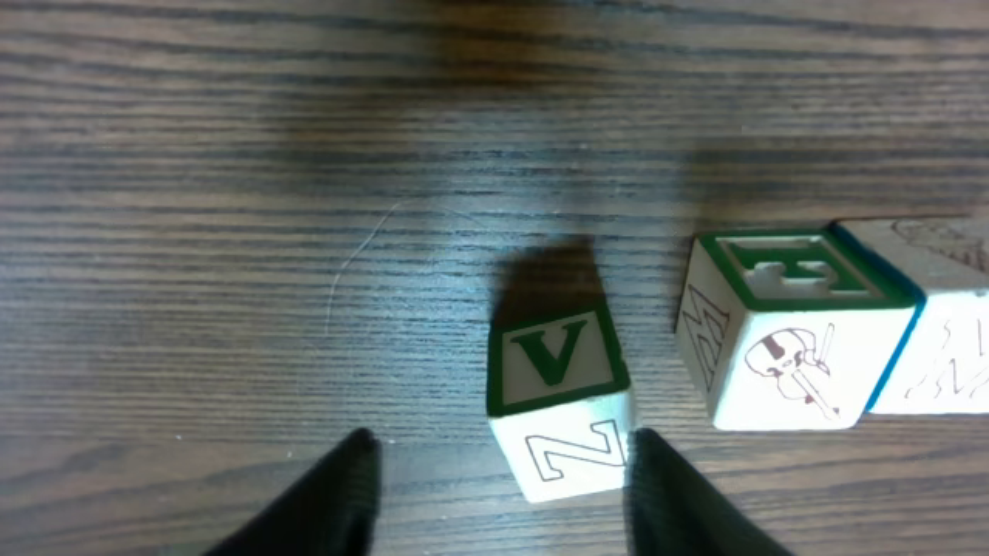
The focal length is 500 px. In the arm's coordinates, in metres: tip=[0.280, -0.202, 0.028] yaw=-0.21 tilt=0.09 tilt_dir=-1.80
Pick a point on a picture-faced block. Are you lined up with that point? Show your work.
Picture-faced block: pixel (932, 249)
Going straight down, the gripper lands at: (491, 429)
Gap right in the image ≈ 0.085 m
Gap up in the image ≈ 0.033 m
Image right, in the arm's axes = (cos(yaw), sin(yaw)) = (cos(-0.21), sin(-0.21)) = (0.978, -0.208)
Image up, in the arm's axes = (-sin(yaw), cos(yaw)) = (0.208, 0.978)
Move = gap right * image right + gap up * image up = 0.085 * (0.978, -0.208) + 0.033 * (0.208, 0.978) = (0.090, 0.015) m
New position = tip + move = (0.280, -0.202) + (0.090, 0.015) = (0.370, -0.187) m
Distance to move = sqrt(0.090^2 + 0.015^2) = 0.091 m
Lined up (within 0.02 m)? 0.091 >= 0.02, so no
